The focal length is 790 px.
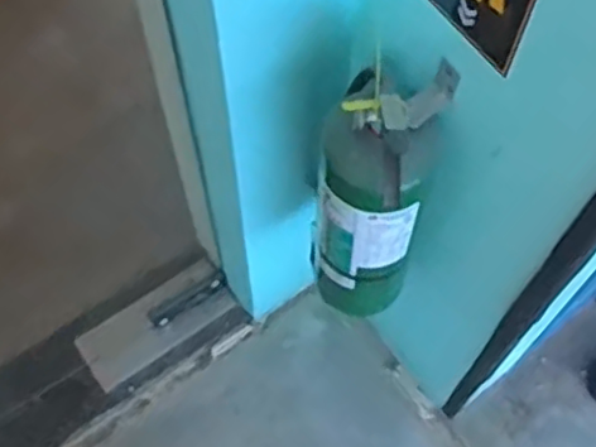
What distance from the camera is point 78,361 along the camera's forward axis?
1.503 metres

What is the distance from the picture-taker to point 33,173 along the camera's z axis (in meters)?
1.842

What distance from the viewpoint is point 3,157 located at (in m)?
1.819

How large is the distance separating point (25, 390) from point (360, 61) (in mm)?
903

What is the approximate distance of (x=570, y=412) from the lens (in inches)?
57.15

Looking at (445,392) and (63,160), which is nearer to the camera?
(445,392)

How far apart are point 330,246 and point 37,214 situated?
3.492 feet

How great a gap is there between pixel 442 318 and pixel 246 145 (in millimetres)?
571

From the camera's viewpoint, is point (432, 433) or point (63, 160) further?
point (63, 160)

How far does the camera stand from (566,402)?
145.8cm

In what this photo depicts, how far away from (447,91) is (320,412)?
824 millimetres

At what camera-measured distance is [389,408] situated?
1477 millimetres

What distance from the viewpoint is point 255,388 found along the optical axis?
1.503m

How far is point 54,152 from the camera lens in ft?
6.054

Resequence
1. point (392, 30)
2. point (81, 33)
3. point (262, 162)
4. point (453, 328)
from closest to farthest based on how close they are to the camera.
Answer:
point (392, 30) < point (262, 162) < point (453, 328) < point (81, 33)

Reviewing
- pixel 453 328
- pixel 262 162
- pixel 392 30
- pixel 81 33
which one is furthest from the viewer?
pixel 81 33

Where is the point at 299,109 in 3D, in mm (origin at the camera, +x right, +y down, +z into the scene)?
(3, -149, 1025)

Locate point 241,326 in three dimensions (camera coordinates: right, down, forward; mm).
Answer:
(-105, 196, 1541)

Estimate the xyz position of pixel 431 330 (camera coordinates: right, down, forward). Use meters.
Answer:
(0.248, 0.198, 1.457)

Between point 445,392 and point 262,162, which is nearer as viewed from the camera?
point 262,162

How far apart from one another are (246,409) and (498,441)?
1.534 feet

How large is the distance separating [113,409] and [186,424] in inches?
5.22

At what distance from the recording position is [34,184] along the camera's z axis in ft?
6.056
